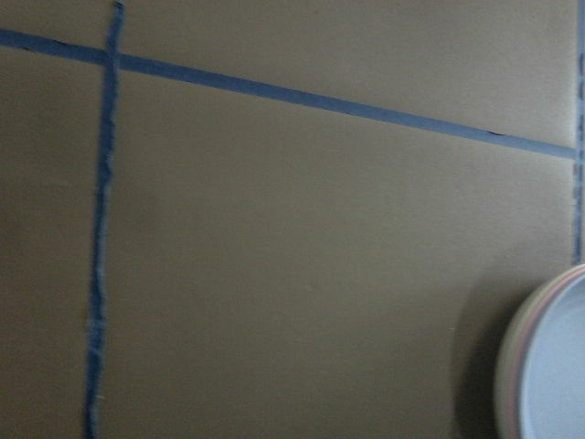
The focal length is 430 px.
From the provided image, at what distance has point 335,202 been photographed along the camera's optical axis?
0.302 m

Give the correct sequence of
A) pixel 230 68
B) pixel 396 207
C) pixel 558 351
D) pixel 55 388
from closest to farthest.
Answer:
1. pixel 55 388
2. pixel 230 68
3. pixel 396 207
4. pixel 558 351

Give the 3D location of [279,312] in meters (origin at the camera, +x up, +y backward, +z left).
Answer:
(-0.062, -0.292, 0.009)

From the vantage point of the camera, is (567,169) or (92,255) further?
(567,169)

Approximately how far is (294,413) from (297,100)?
0.716 feet

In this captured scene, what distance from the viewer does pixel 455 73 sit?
0.331 m

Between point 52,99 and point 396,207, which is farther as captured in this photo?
point 396,207

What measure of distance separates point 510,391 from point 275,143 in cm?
26.1

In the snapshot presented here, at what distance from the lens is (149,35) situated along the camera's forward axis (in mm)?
280

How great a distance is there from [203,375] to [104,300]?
0.260 feet

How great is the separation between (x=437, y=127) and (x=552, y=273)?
15.2cm

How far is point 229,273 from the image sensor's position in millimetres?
285

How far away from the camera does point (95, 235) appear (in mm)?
266

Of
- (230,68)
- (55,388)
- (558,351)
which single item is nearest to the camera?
(55,388)

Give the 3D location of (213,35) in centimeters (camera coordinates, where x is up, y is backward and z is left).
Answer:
(12.7, -29.0, 5.4)

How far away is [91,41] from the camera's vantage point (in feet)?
0.893

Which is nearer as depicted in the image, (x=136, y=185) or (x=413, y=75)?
(x=136, y=185)

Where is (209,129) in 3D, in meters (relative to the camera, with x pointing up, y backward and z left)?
(0.062, -0.285, 0.056)

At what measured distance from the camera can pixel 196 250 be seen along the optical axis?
0.919ft

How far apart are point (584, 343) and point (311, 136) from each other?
11.25 inches

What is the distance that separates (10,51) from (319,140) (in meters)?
0.202

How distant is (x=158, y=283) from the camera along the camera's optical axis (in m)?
0.273

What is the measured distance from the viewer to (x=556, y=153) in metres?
0.356
